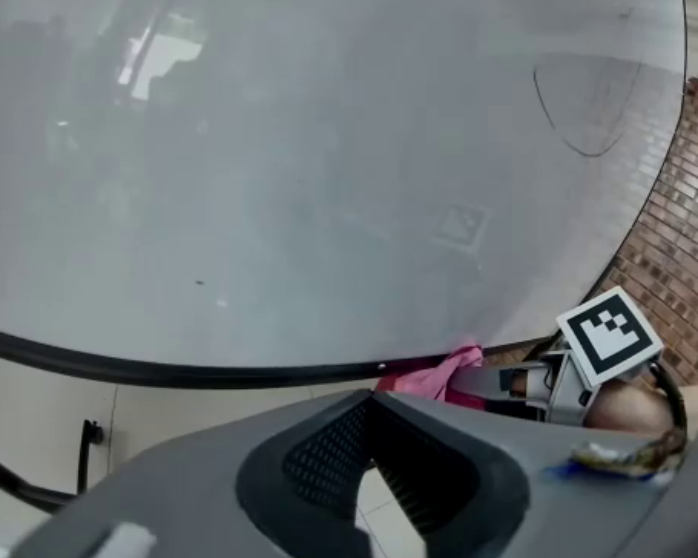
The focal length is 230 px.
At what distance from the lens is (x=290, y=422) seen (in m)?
0.08

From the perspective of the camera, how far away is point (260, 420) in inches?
3.01

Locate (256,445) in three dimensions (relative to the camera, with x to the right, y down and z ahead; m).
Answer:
(-0.030, 0.050, 0.061)

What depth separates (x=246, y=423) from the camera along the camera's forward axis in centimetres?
7.4

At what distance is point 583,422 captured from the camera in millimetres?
93

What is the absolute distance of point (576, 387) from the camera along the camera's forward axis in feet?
0.34

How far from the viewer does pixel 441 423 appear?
0.229 ft

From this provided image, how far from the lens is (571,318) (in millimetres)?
127

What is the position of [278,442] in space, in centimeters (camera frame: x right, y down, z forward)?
(-2.3, 5.0, 6.3)

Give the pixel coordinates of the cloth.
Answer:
(436,377)

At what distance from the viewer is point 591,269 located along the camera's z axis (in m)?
0.39
